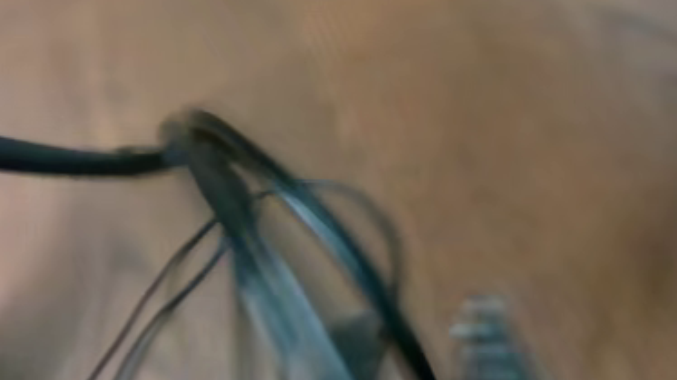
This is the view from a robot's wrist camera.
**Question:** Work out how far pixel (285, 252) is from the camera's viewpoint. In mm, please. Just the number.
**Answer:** 478

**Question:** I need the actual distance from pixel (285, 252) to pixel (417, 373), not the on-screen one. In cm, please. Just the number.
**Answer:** 14.5

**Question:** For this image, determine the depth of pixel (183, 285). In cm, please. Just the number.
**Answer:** 49.7

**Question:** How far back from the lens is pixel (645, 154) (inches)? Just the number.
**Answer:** 16.1

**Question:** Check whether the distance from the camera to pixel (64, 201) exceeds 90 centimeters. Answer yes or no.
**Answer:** no

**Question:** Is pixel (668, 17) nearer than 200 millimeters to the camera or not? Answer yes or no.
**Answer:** no

